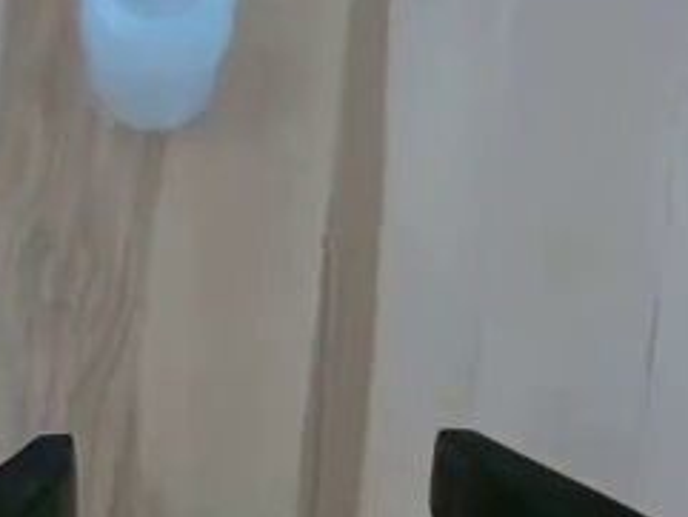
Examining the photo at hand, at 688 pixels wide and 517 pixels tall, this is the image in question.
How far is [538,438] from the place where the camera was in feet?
0.829

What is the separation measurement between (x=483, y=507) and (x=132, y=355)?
15.2cm

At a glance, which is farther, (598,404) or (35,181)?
(598,404)

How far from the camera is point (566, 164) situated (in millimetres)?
265

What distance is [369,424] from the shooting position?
24.2cm

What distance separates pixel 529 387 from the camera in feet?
0.834

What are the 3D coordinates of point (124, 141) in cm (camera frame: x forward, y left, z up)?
(23.7, 5.7, 3.1)

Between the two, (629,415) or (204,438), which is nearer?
(204,438)

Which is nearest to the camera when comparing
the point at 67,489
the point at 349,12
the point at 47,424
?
the point at 67,489

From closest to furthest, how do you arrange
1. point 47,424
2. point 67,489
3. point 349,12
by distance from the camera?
point 67,489 → point 47,424 → point 349,12

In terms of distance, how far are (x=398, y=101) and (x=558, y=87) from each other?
0.145 ft

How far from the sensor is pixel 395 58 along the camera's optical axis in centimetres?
25.7

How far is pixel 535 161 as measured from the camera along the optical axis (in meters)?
0.263

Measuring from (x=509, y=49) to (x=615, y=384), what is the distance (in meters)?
0.094

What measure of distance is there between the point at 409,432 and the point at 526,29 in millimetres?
113

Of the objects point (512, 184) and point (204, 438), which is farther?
point (512, 184)

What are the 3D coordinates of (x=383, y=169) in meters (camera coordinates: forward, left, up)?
(0.252, -0.009, 0.023)

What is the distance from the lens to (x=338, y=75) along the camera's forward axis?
0.830 feet

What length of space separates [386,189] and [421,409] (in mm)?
58

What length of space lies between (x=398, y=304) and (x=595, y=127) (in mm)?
73

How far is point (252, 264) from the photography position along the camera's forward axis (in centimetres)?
24.1

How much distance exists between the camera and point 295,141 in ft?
0.813

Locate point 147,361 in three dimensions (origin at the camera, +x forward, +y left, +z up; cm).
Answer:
(23.1, 5.0, -2.6)
